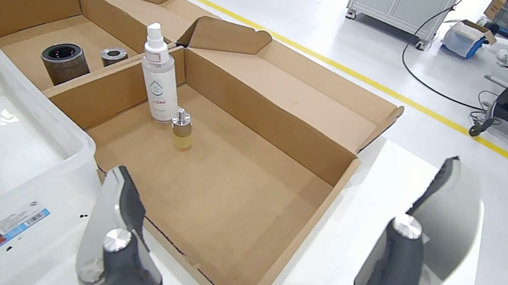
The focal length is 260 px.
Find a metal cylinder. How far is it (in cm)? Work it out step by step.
Pixel: (65, 60)
Opposite edges: (46, 68), (83, 54)
Apparent size = √((83 − 46)² + (68 − 54)²) = 40 px
Actual size ≈ 5.1 cm
Depth = focal length × actual size / apparent size = 260 × 5.1 / 40 = 33.1 cm
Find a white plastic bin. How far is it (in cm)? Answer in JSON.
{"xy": [26, 207], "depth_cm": 20.9}
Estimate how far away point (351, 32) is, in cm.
259.4
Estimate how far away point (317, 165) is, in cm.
38.3
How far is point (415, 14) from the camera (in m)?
2.48
